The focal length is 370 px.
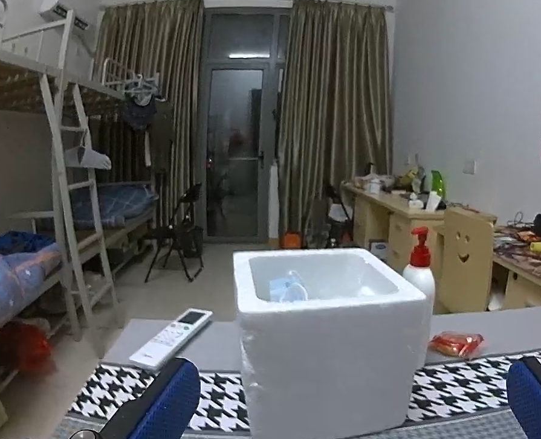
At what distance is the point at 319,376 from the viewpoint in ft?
1.028

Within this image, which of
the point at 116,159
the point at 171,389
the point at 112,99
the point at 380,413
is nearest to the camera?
the point at 171,389

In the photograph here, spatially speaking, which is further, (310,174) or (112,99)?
(310,174)

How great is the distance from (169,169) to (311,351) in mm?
3759

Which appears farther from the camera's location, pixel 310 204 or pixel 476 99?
pixel 310 204

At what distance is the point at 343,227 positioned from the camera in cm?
327.3

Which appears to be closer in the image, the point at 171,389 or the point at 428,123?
the point at 171,389

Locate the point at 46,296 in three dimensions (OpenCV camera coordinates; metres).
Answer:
(-1.534, 0.458, 2.140)

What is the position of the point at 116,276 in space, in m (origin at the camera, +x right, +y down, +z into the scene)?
(-1.363, 0.463, 3.042)

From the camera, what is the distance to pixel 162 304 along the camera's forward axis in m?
2.506

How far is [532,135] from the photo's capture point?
1537mm

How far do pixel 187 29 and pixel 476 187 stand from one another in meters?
3.284

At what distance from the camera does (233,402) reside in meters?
0.407

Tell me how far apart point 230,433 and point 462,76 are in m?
2.688

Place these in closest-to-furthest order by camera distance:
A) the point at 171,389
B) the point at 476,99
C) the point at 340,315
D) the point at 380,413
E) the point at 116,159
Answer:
the point at 171,389 → the point at 340,315 → the point at 380,413 → the point at 476,99 → the point at 116,159

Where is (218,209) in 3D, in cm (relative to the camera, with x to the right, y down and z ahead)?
(-58.7, -11.8, 416.4)

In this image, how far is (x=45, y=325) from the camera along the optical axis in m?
1.815

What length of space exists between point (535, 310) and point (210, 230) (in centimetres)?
379.8

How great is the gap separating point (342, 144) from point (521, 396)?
392.8cm

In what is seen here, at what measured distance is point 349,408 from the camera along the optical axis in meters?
0.325

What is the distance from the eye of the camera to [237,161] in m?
4.074

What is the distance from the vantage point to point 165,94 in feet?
12.207

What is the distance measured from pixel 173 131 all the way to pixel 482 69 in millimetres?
2911
